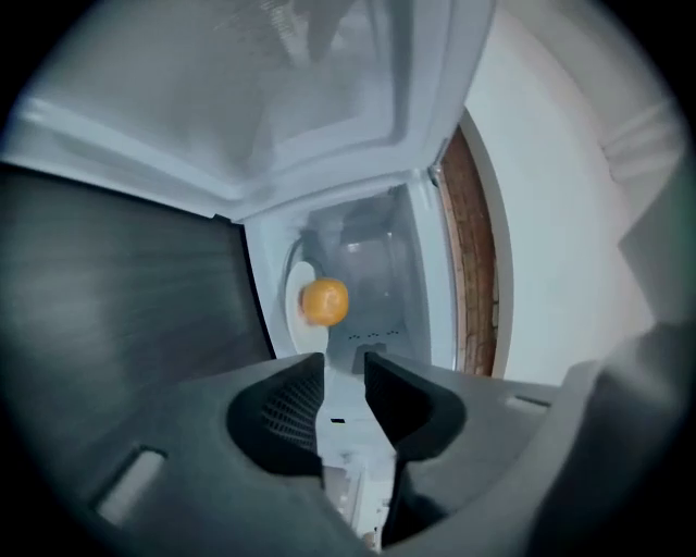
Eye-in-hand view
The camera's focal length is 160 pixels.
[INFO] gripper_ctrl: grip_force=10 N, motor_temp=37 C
> how about point (476, 168), is it farther than 30 centimeters from the camera
yes
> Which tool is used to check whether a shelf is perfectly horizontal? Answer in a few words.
A spirit level
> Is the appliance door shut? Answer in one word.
No
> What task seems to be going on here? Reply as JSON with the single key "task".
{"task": "putting a round item into an open appliance or taking it out"}
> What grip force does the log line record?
The log line records a grip force of 10 N.
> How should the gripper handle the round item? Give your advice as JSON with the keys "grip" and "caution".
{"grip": "close the fingers gently around its sides", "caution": "avoid squeezing hard, and don't let it roll away"}
> Camera distance of the orange food at (322, 301), in centimetres?
about 21.2 centimeters
> If you stretched a string from the orange food at (322, 301) straight to point (476, 168), how long would it be, in centimetres?
about 79.8 centimeters
> How far is point (219, 323) to point (338, 305), in centimetres?
about 14.9 centimeters
